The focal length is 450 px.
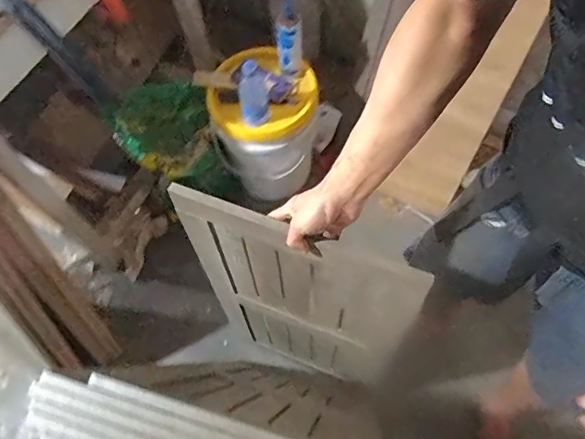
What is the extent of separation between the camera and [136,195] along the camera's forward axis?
1442 mm

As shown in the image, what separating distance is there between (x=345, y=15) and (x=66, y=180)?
1001mm

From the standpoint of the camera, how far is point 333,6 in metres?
1.460

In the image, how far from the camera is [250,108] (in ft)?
3.755

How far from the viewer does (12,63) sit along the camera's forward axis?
0.852m

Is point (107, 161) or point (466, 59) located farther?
point (107, 161)

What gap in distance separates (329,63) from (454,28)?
3.785 feet

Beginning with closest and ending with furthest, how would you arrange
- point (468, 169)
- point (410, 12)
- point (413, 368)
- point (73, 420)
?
1. point (410, 12)
2. point (73, 420)
3. point (413, 368)
4. point (468, 169)

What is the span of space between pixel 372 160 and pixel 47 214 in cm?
114.0

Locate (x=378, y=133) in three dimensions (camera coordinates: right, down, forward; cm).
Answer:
(9.7, -9.6, 51.5)

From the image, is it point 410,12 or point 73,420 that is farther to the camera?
point 73,420

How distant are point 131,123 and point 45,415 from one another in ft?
3.341

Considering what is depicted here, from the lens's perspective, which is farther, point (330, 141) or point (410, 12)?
point (330, 141)

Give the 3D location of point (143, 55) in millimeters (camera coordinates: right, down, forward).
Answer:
(-428, -465, 1324)

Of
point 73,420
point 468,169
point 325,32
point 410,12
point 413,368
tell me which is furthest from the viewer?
point 325,32

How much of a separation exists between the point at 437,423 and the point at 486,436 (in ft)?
0.478

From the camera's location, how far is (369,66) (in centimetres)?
137.2

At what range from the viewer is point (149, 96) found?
1.438 metres

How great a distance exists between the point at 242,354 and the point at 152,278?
414 mm

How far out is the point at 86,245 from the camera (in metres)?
1.431

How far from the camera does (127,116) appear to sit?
1.386 metres

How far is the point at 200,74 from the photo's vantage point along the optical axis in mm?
1265

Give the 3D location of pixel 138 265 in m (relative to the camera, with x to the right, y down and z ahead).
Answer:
(-0.505, 0.152, 1.481)
